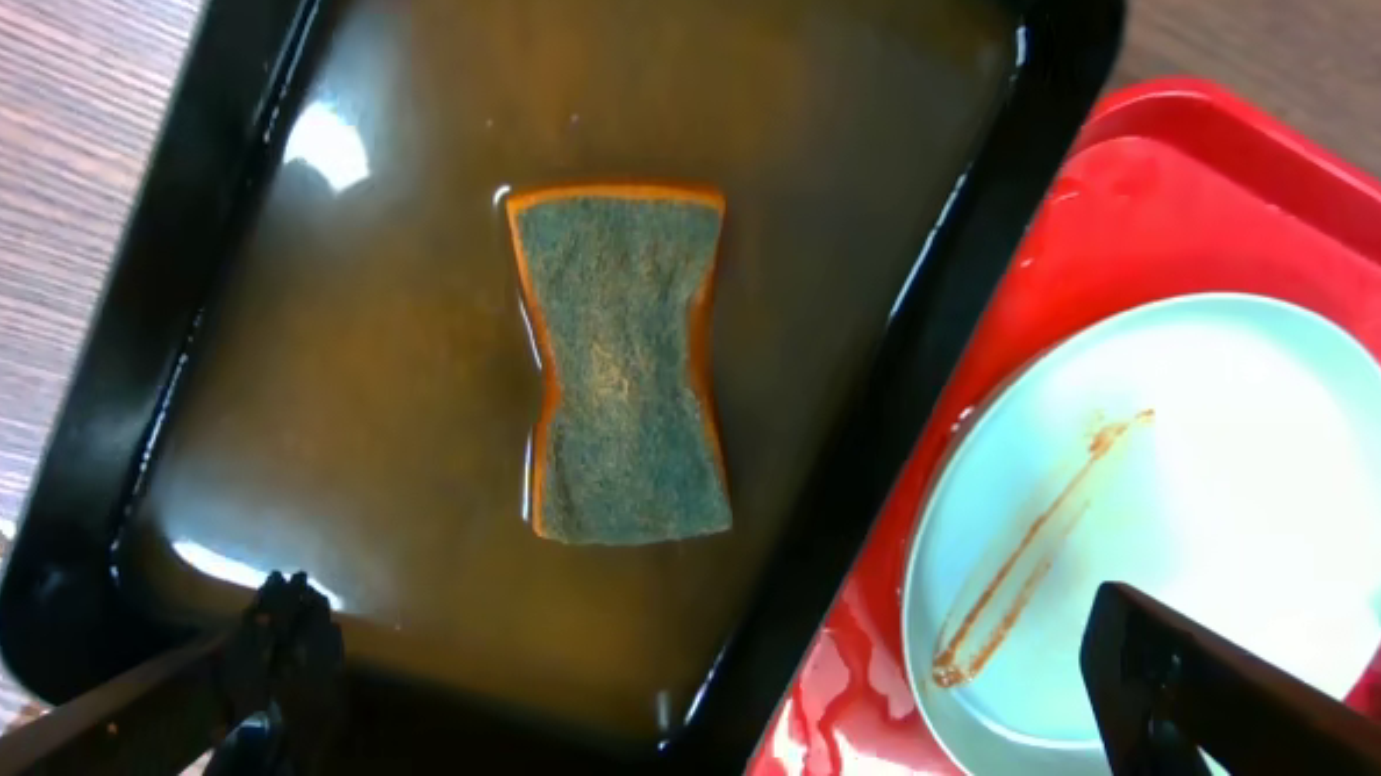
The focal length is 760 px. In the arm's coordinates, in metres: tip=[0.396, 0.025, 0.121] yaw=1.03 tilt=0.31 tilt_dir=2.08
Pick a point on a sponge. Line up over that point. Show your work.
Sponge: at (628, 358)
Spot straight below the gripper: (645, 411)
Offset right in the picture: about -0.004 m
Offset up in the picture: about 0.015 m
Picture right, in the arm's axes = (cos(yaw), sin(yaw)) = (cos(1.03), sin(1.03)) = (0.515, 0.857)
Picture up, in the arm's axes = (-sin(yaw), cos(yaw)) = (-0.857, 0.515)
Move = offset right * picture right + offset up * picture up = -0.004 * (0.515, 0.857) + 0.015 * (-0.857, 0.515) = (-0.015, 0.004) m
Target = tip + move = (0.396, 0.025) + (-0.015, 0.004) = (0.381, 0.029) m
Distance to move = sqrt((-0.015)^2 + 0.004^2) = 0.016 m
Already lined up (within 0.02 m)? 0.016 < 0.02, so yes
